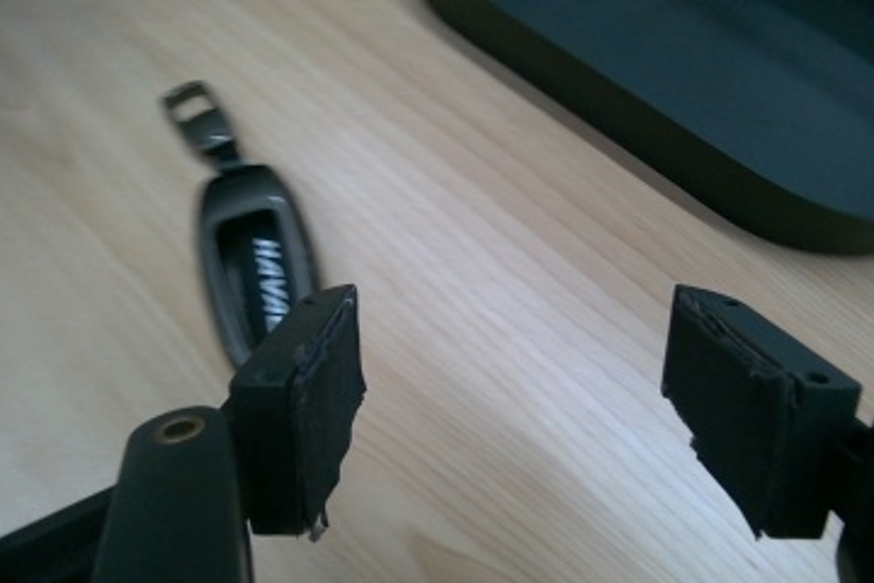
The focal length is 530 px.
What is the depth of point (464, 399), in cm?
18.6
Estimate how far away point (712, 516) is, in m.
0.17
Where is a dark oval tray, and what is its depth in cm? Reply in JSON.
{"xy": [799, 105], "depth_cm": 22.9}
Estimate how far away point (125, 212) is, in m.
0.21
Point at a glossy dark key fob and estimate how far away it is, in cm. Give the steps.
Position in the image: (251, 234)
Opposite edges: (200, 227), (295, 205)
Apparent span = sqrt((295 - 200)**2 + (227 - 205)**2) = 98 px
Physical span ~ 3.5 cm
Distance from the camera = focal length * physical span / apparent span = 530 * 3.5 / 98 = 18.9 cm
